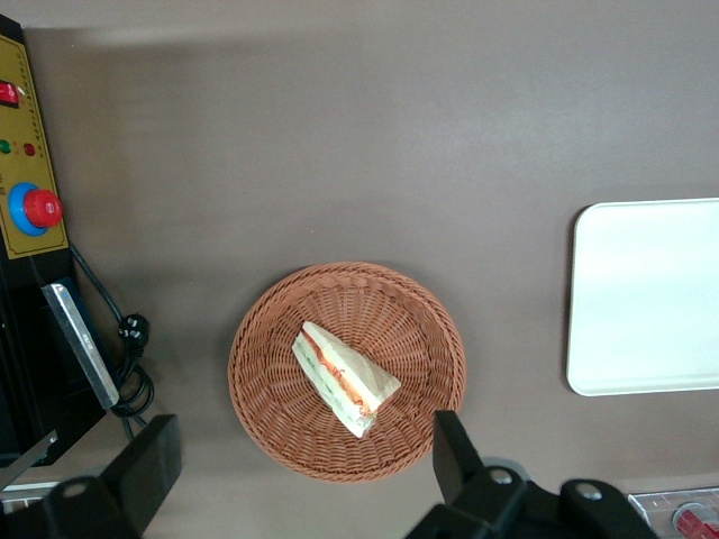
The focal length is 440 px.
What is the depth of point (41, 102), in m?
0.511
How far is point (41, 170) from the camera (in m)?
0.493
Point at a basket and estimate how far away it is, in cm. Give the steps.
Position in the image: (271, 444)
Opposite edges: (281, 463), (410, 279)
Span in the image = √((410 - 281)² + (463 - 279)²) = 225 px
Real span ≈ 28.7 cm
Depth = focal length · real span / span in the image = 440 · 28.7 / 225 = 56.1 cm
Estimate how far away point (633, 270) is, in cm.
57.2
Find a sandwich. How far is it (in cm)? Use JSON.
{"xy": [343, 378], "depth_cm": 49.3}
